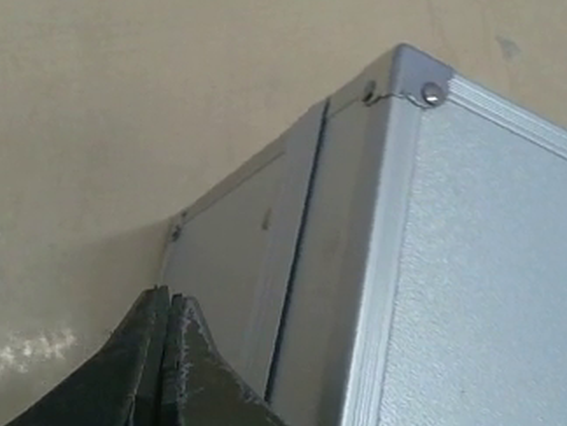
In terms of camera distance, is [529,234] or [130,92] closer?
[529,234]

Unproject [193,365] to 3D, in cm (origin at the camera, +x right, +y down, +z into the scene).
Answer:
(-1.4, 2.3, 10.1)

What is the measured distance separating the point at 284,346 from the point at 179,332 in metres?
0.04

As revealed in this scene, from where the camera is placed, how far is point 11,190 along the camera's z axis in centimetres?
26.5

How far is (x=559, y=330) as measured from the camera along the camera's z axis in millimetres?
157

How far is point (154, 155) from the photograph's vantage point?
300 mm

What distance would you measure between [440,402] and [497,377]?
1.6 cm

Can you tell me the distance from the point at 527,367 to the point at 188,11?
0.24 meters

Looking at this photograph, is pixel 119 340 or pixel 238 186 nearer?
pixel 119 340

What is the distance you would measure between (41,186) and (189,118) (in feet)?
0.25

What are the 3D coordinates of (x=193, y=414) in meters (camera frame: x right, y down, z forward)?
(-0.011, 0.025, 0.084)

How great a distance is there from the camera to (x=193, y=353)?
0.11 meters

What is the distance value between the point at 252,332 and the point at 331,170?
0.04 meters

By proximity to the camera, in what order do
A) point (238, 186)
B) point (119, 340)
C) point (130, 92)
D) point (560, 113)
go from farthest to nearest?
point (560, 113), point (130, 92), point (238, 186), point (119, 340)

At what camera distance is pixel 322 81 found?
0.36 m

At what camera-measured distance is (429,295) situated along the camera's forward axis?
5.61 inches

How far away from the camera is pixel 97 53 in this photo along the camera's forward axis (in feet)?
0.98

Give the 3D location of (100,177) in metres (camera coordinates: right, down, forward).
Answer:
(-0.078, -0.015, 0.285)

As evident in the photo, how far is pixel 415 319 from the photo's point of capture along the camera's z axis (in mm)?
139

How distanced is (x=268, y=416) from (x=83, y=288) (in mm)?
200

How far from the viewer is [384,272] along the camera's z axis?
0.14 meters

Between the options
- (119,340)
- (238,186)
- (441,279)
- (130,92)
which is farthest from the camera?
(130,92)

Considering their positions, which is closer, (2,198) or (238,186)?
(238,186)
